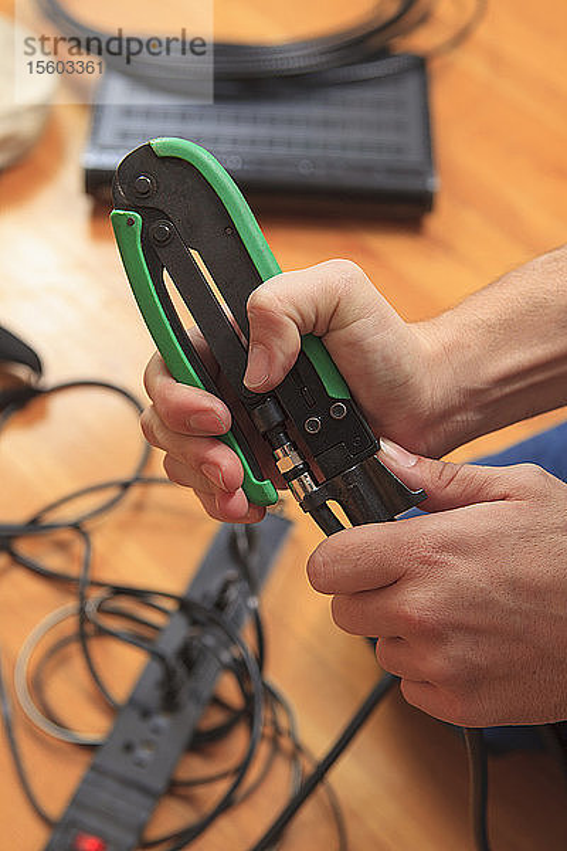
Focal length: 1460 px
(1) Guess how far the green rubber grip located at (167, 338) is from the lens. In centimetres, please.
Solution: It's about 60.1 centimetres away.
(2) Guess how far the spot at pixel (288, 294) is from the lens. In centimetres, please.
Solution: It's about 58.6 centimetres away.
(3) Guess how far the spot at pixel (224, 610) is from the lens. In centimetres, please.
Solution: It's about 74.0 centimetres away.
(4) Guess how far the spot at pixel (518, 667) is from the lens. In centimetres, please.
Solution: It's about 59.0 centimetres away.
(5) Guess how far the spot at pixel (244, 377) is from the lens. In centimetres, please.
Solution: It's about 59.6 centimetres away.
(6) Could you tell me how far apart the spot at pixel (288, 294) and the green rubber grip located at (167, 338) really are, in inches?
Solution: 2.1 inches
